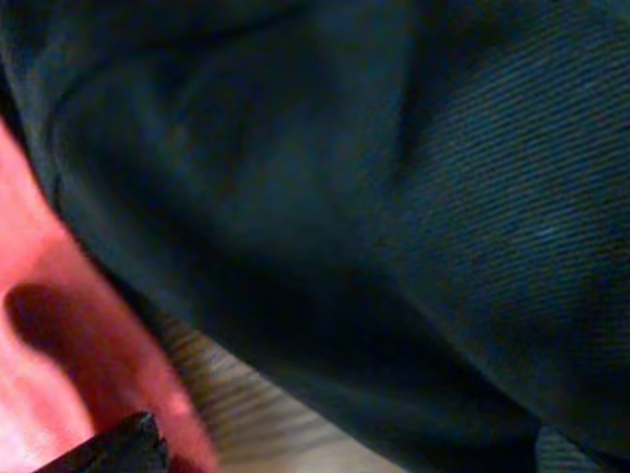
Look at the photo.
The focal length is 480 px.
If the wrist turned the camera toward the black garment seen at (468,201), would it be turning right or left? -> right
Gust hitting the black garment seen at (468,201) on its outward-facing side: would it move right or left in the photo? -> left
